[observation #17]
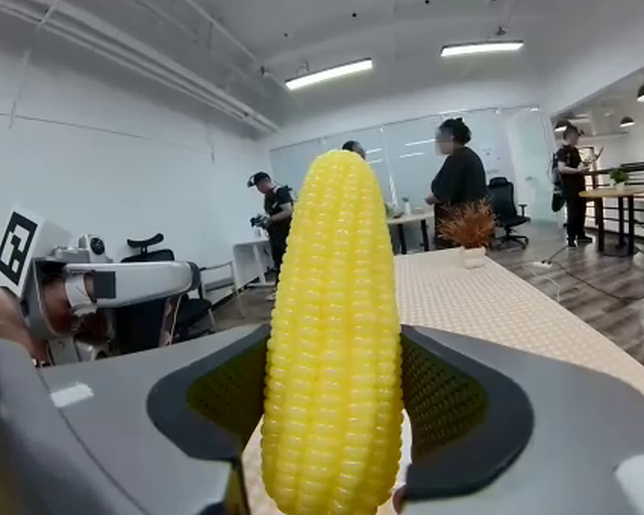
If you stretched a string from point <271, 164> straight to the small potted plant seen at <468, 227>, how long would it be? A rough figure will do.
4.1 meters.
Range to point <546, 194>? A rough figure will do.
2.9 meters.
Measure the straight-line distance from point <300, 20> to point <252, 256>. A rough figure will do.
3.6 meters.
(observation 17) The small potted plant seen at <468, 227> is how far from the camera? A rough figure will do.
0.7 meters.
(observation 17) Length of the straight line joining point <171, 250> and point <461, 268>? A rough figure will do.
2.5 meters.
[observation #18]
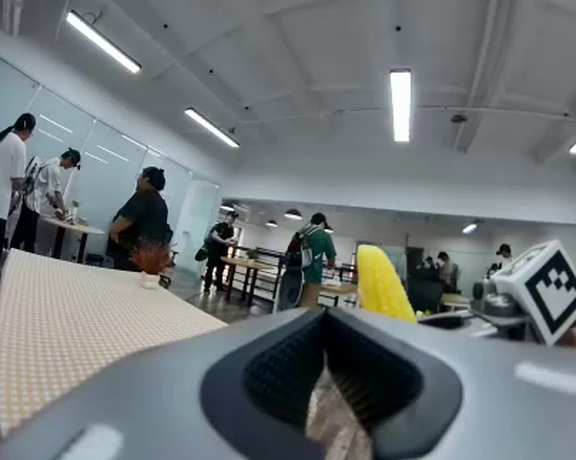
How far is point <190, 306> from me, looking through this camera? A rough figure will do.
1.0 meters.
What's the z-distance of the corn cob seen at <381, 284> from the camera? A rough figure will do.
0.2 meters.
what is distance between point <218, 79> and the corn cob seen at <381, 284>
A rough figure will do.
4.4 meters.
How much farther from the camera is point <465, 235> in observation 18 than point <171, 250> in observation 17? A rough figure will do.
2.4 meters.
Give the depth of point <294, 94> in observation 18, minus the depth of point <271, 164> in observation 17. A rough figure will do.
-0.9 meters.
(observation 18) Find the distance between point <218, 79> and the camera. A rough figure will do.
3.3 meters.
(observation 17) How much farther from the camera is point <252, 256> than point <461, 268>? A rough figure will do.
2.9 meters.
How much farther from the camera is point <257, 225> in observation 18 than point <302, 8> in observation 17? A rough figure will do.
4.7 meters.
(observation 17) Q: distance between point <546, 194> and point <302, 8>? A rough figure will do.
5.0 meters.
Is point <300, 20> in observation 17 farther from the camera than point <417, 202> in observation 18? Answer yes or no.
No.
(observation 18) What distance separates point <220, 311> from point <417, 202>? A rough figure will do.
3.7 meters.
